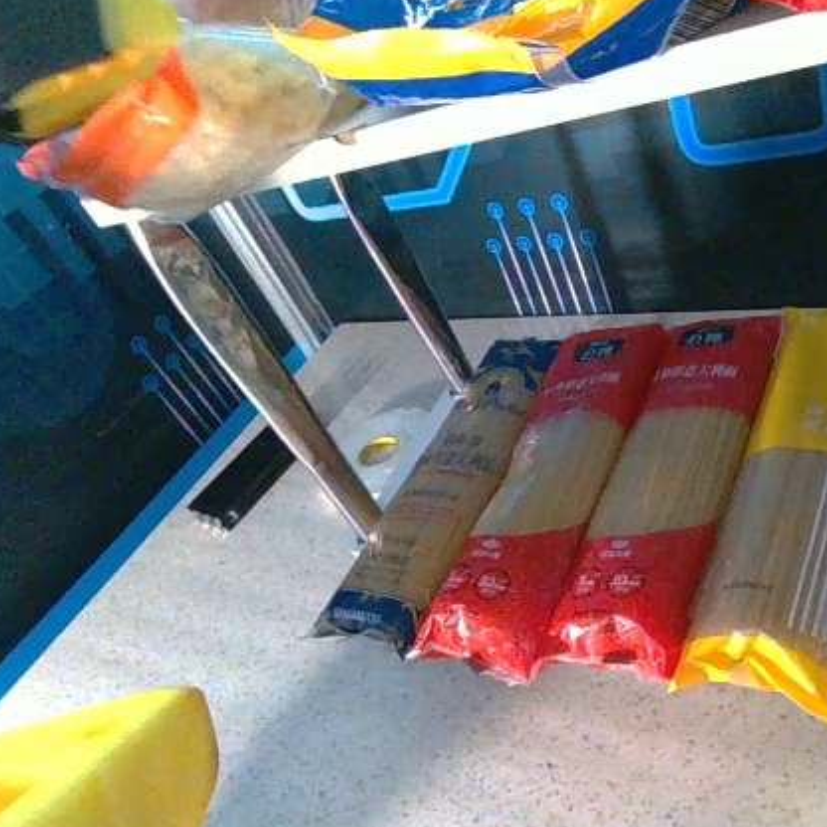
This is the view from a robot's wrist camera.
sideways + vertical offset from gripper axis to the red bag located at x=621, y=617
Right: 1.7 inches, down: 7.2 inches.
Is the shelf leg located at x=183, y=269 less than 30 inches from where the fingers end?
Yes.
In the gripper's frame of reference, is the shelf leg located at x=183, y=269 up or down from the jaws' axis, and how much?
Down: 1.2 inches.
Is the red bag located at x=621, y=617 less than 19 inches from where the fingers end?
Yes.
